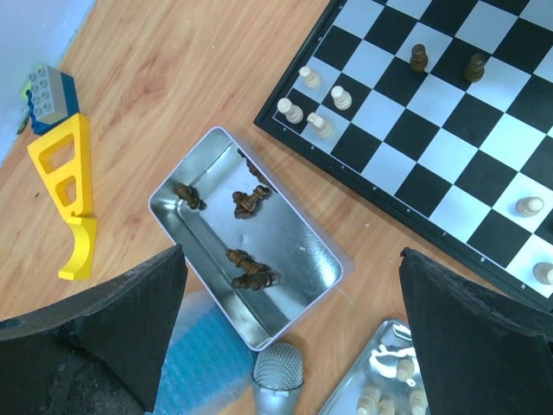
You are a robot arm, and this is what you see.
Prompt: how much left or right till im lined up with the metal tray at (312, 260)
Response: 0.017 m right

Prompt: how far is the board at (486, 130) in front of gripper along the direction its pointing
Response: About 0.166 m

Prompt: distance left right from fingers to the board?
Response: 0.158 m right

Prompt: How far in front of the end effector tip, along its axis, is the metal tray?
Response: About 0.114 m

